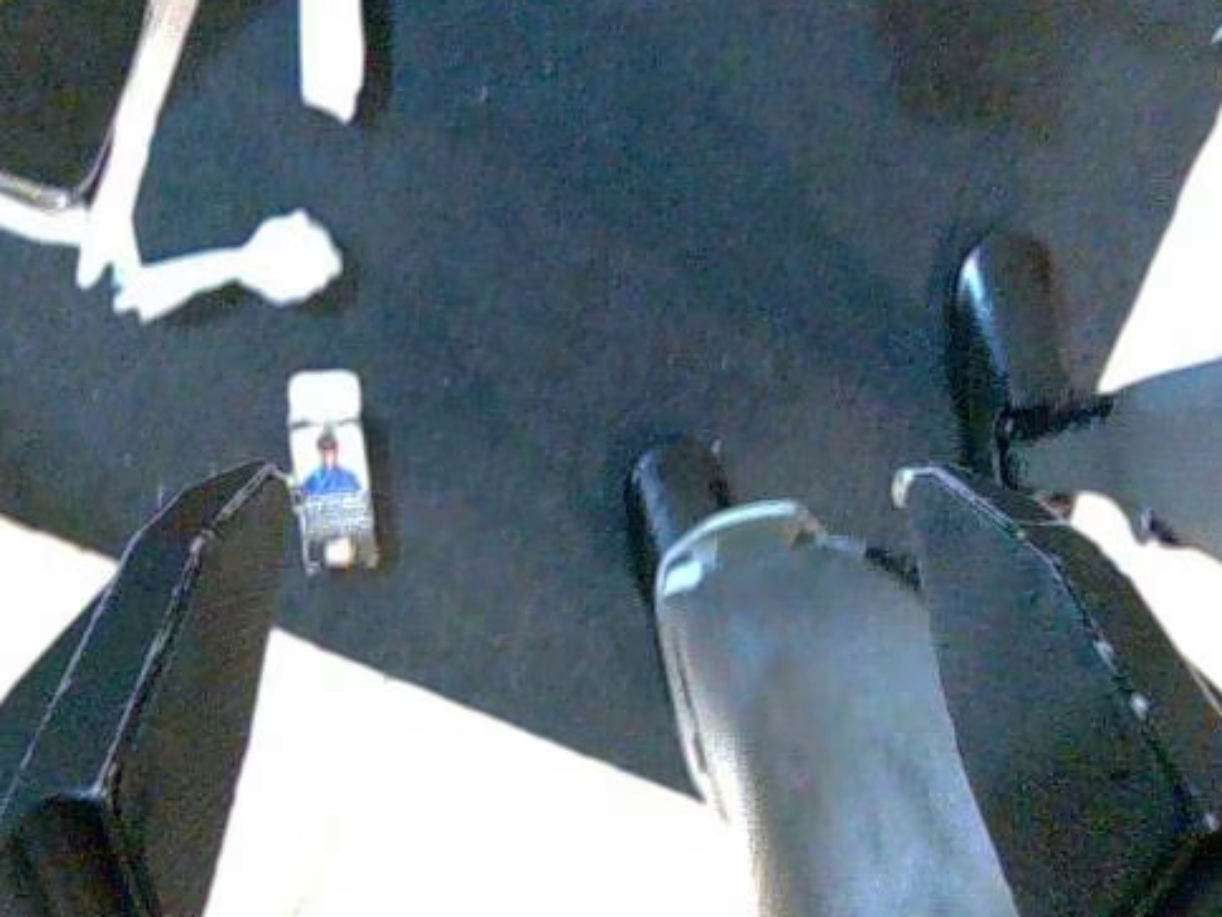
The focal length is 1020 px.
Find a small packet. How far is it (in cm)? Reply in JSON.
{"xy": [332, 483], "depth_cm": 64.8}
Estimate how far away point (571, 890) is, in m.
0.693
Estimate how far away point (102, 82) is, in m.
0.650
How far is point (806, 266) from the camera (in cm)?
64.8
